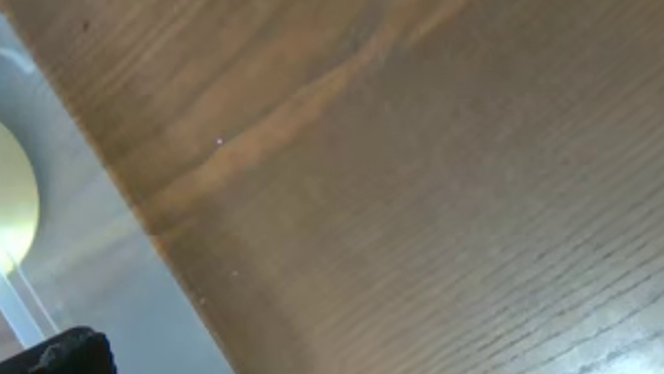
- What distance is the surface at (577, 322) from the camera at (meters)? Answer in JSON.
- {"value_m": 0.31}
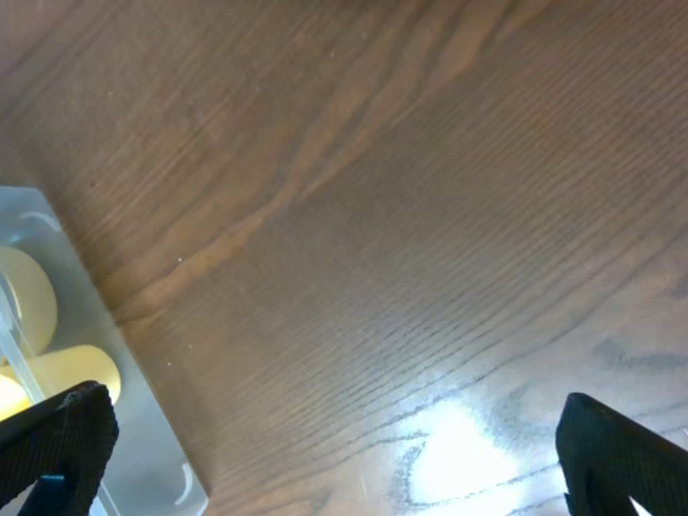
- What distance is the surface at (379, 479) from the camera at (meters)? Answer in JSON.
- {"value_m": 0.33}
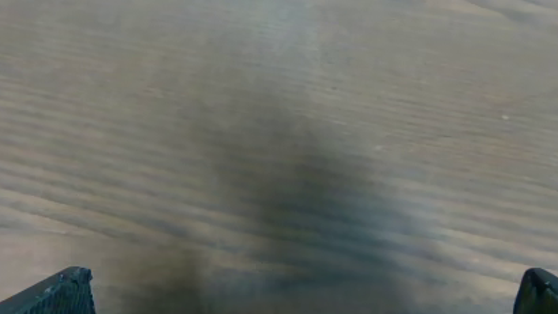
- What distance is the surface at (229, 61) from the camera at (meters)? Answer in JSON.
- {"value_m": 0.25}
